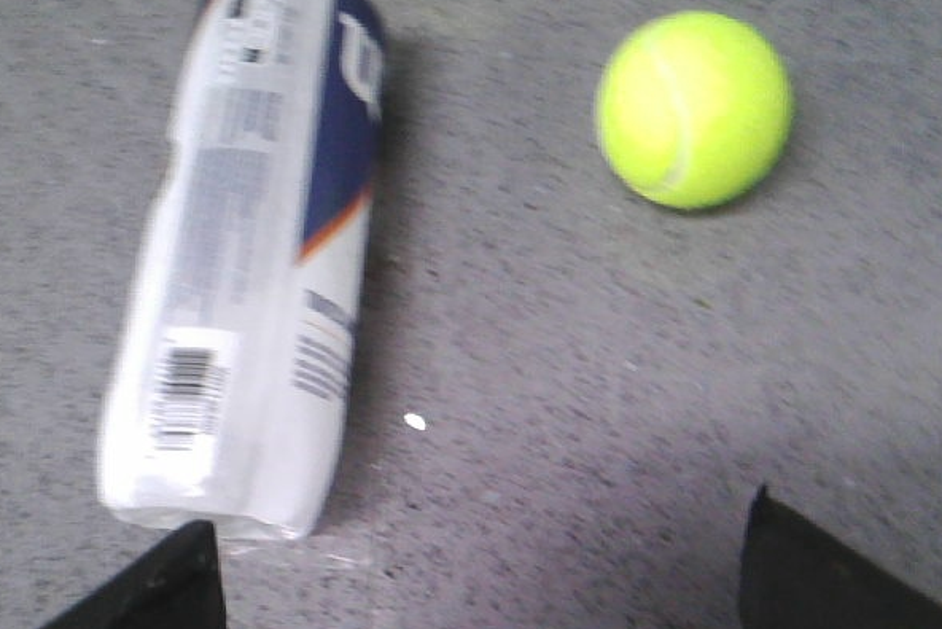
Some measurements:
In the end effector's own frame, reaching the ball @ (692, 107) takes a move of 0.07m right, 0.06m up and 0.17m forward.
